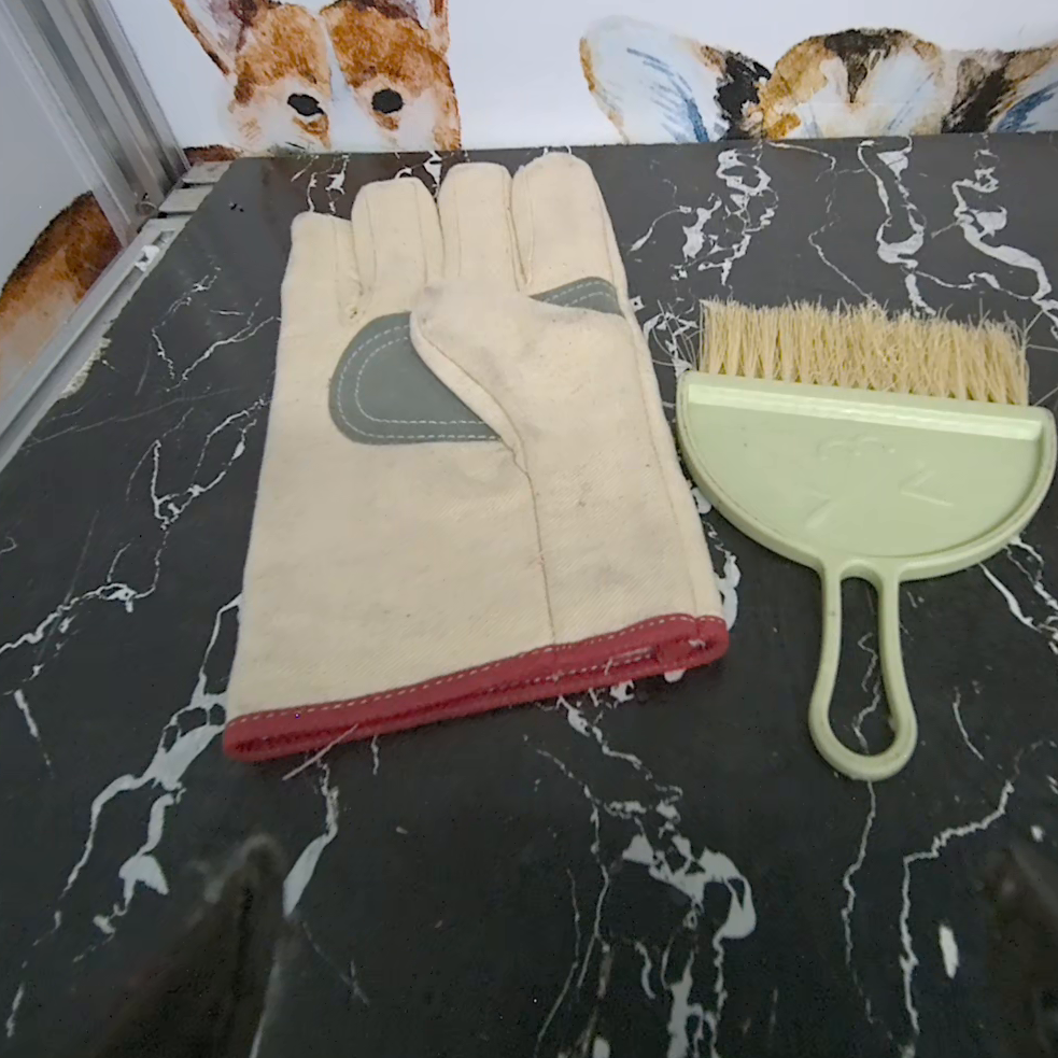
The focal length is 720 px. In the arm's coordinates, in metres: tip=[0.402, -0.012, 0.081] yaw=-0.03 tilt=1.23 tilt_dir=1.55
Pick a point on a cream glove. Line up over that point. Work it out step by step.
Cream glove: at (475, 537)
Spot straight below the gripper: (646, 1000)
Offset right in the image ≈ -0.048 m
Offset up in the image ≈ 0.103 m
Image right, in the arm's axes = (cos(yaw), sin(yaw)) = (cos(-0.03), sin(-0.03)) = (1.000, -0.030)
Image up, in the arm's axes = (-sin(yaw), cos(yaw)) = (0.030, 1.000)
Move = offset right × image right + offset up × image up = -0.048 × (1.000, -0.030) + 0.103 × (0.030, 1.000) = (-0.045, 0.104) m
New position = tip + move = (0.402, -0.012) + (-0.045, 0.104) = (0.357, 0.092) m
Distance to move = √((-0.045)² + 0.104²) = 0.113 m
Lined up to begin with (within 0.02 m)? 0.113 ≥ 0.02, so no
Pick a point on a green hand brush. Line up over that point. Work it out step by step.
Green hand brush: at (862, 434)
Spot straight below the gripper: (646, 1000)
Offset right in the image ≈ 0.071 m
Offset up in the image ≈ 0.140 m
Image right, in the arm's axes = (cos(yaw), sin(yaw)) = (cos(-0.03), sin(-0.03)) = (1.000, -0.030)
Image up, in the arm's axes = (-sin(yaw), cos(yaw)) = (0.030, 1.000)
Move = offset right × image right + offset up × image up = 0.071 × (1.000, -0.030) + 0.140 × (0.030, 1.000) = (0.075, 0.138) m
New position = tip + move = (0.402, -0.012) + (0.075, 0.138) = (0.477, 0.126) m
Distance to move = √(0.075² + 0.138²) = 0.157 m
Lined up to begin with (within 0.02 m)? 0.157 ≥ 0.02, so no
